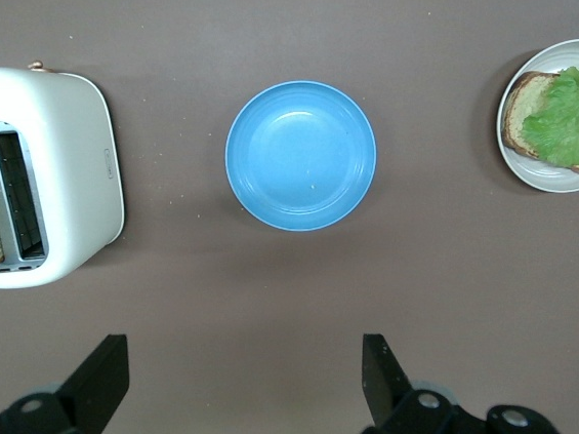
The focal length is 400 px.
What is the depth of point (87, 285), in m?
0.577
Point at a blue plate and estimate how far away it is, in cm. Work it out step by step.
Location: (301, 152)
Edge pixels: (225, 155), (376, 155)
Size in the image = 376 - 225 = 151 px
Actual size ≈ 19.8 cm
Depth = focal length · actual size / size in the image = 400 · 19.8 / 151 = 52.5 cm
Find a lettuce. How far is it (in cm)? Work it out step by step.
Location: (561, 130)
Edge pixels: (559, 76), (559, 165)
Size in the image = 165 - 76 = 89 px
Actual size ≈ 11.6 cm
Depth = focal length · actual size / size in the image = 400 · 11.6 / 89 = 52.1 cm
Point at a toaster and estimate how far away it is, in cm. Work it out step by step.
Location: (37, 123)
Edge pixels: (15, 68), (48, 282)
Size in the image = √((48 - 15)² + (282 - 68)²) = 217 px
Actual size ≈ 21.3 cm
Depth = focal length · actual size / size in the image = 400 · 21.3 / 217 = 39.3 cm
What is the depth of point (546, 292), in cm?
59.3
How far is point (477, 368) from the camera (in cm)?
61.7
